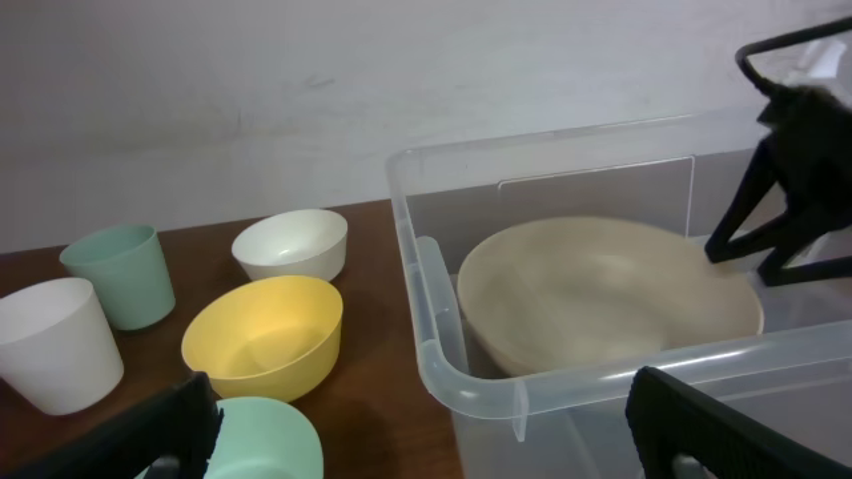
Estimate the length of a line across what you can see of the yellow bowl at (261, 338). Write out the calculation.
Real span ≈ 11.3 cm
Opposite edges: (185, 331), (338, 341)
Span in pixels = sqrt((338 - 185)^2 + (341 - 331)^2) = 153 px
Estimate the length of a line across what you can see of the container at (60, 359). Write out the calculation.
Real span ≈ 10.4 cm
Opposite edges: (29, 288), (78, 410)
Span in pixels = sqrt((78 - 29)^2 + (410 - 288)^2) = 131 px
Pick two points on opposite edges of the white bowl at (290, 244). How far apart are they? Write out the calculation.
Real span ≈ 12.1 cm
Opposite edges: (232, 244), (345, 244)
Span in pixels = 345 - 232 = 113 px
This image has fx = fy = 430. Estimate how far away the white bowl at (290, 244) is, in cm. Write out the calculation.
Depth = focal length * real span / span in pixels = 430 * 12.1 / 113 = 46.0 cm
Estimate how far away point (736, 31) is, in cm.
60.0
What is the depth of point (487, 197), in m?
0.396
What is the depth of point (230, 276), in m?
0.488
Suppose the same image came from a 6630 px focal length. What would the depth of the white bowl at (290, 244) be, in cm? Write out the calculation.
Depth = focal length * real span / span in pixels = 6630 * 12.1 / 113 = 709.9 cm
